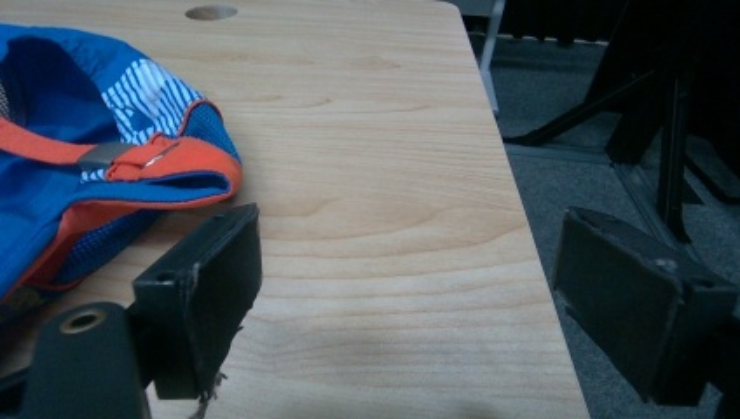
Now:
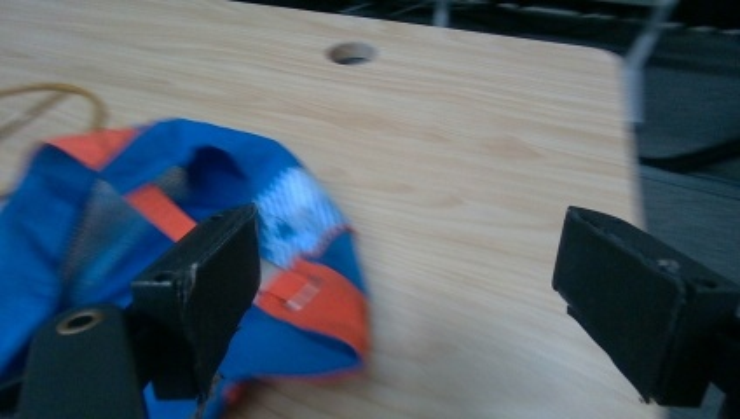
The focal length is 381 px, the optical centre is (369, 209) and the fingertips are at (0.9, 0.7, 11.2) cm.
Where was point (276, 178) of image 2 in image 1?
[122, 73]
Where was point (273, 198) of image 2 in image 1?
[118, 88]
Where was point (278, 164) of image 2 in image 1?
[123, 62]
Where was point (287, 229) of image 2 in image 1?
[139, 120]
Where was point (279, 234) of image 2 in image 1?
[130, 126]
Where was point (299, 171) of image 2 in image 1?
[146, 60]
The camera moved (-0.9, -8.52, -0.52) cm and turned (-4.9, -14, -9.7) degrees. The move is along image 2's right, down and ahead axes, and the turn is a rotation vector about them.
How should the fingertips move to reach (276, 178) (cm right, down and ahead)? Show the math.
In image 1: (122, 73)
Lens distortion: small
With the camera's turn undone = (122, 73) rotated by (4.9, 14, 9.7) degrees = (257, 23)
Parallax in y = 23 − 178 = -155 px
Pixels from centre = 23 − 209 = -186 px
Depth = (focal length × move down − pixels from centre × move ahead) ÷ parallax = (381 × (-8.52) − (-186) × (-0.52)) ÷ (-155) = (-3246.12 − 96.72) ÷ (-155) = -3342.84 ÷ (-155) = 21.6 cm
Right of the camera = (x − centre x) × depth ÷ focal length = (276 − 369) × 21.6 ÷ 381 = -5.3 cm
Down from the camera = (y − centre y) × depth ÷ focal length = (178 − 209) × 21.6 ÷ 381 = -1.8 cm
Offset = (right, down, depth) − fingertips = (-5.3, -1.8, 21.6) − (0.9, 0.7, 11.2) = (-6.2, -2.5, 10.4) cm
Between the fingers? no
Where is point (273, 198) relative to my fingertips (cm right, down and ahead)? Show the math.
In image 1: (118, 88)
Lens distortion: small
With the camera's turn undone = (118, 88) rotated by (4.9, 14, 9.7) degrees = (252, 37)
Parallax in y = 37 − 198 = -161 px
Pixels from centre = 37 − 209 = -172 px
Depth = (focal length × move down − pixels from centre × move ahead) ÷ parallax = (381 × (-8.52) − (-172) × (-0.52)) ÷ (-161) = (-3246.12 − 89.44) ÷ (-161) = -3335.56 ÷ (-161) = 20.7 cm
Right of the camera = (x − centre x) × depth ÷ focal length = (273 − 369) × 20.7 ÷ 381 = -5.2 cm
Down from the camera = (y − centre y) × depth ÷ focal length = (198 − 209) × 20.7 ÷ 381 = -0.6 cm
Offset = (right, down, depth) − fingertips = (-5.2, -0.6, 20.7) − (0.9, 0.7, 11.2) = (-6.1, -1.3, 9.5) cm
Between the fingers? no
